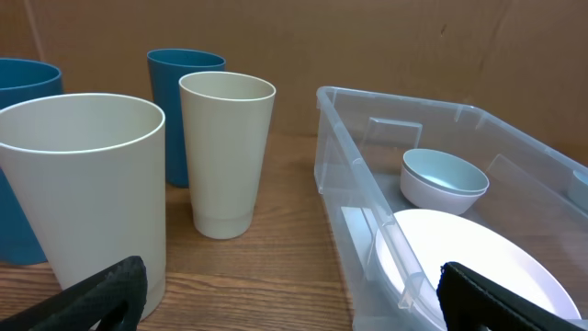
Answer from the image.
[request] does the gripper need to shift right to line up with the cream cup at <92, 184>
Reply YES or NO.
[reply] NO
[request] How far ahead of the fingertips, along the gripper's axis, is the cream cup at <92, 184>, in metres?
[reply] Approx. 0.064 metres
